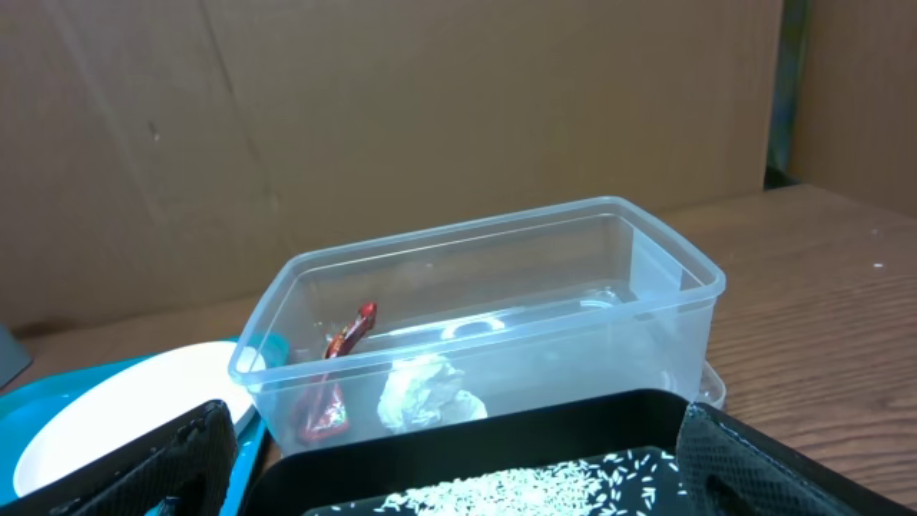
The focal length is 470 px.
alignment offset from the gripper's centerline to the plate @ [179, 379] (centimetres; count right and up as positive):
(-26.8, -22.3)
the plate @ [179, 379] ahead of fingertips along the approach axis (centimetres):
28.4
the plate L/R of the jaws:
left
